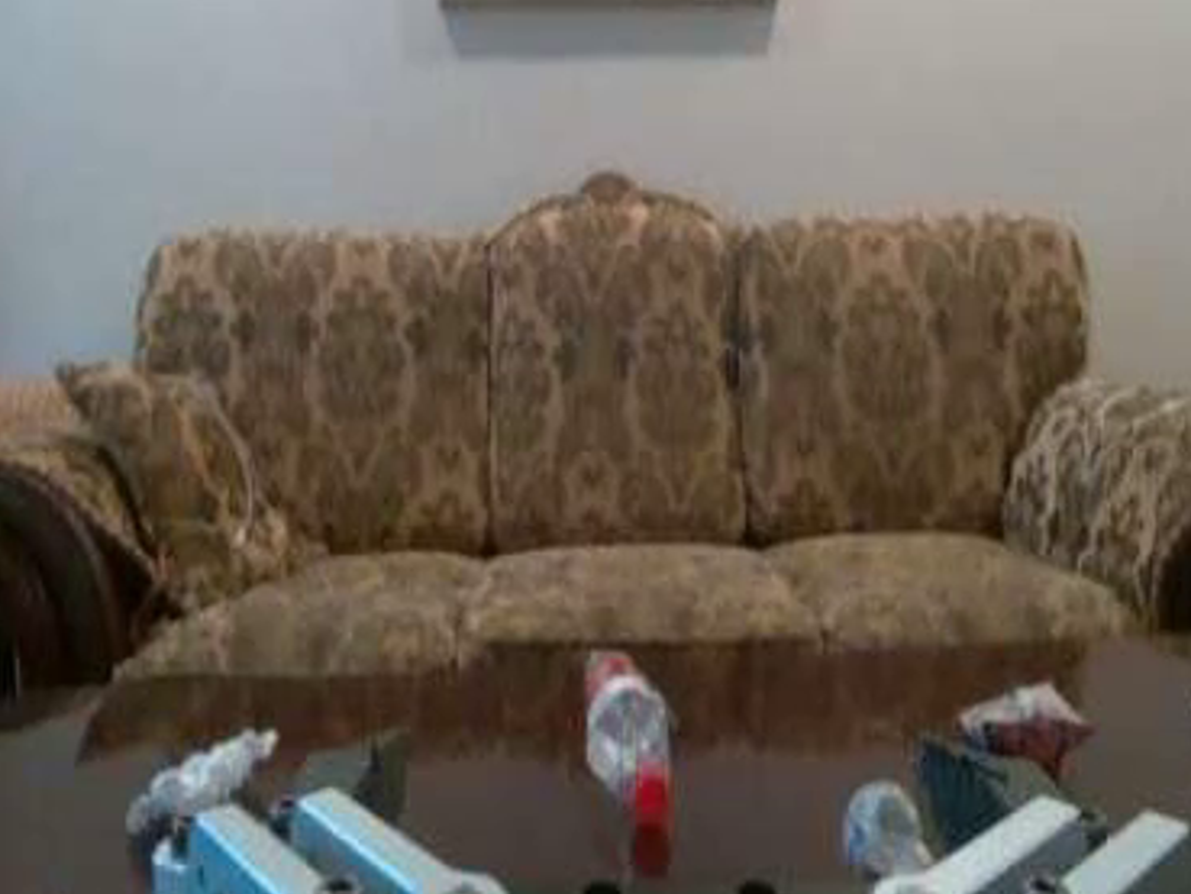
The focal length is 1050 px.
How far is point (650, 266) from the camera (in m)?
2.27
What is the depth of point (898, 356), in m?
2.21
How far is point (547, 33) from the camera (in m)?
2.51
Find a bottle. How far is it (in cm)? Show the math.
Position in the image: (624, 708)
Endpoints: (589, 740), (669, 740)
Size in pixels = 669 - 589 = 80 px
Real size ~ 7.2 cm
Depth = focal length * real size / size in pixels = 1050 * 7.2 / 80 = 94.5 cm
